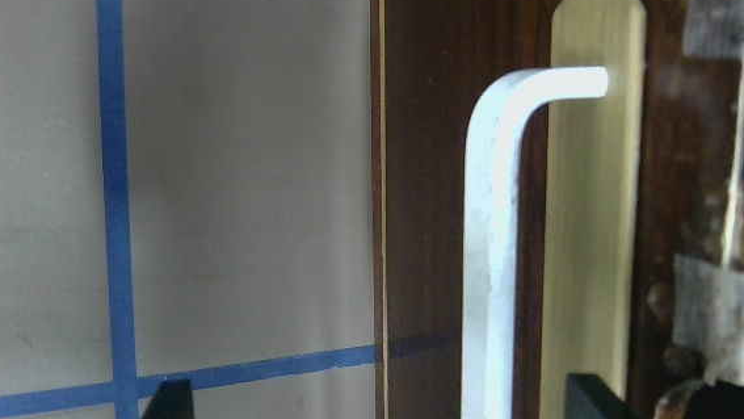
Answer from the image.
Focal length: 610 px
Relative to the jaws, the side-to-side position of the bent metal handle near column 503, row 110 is 28 millimeters to the right.
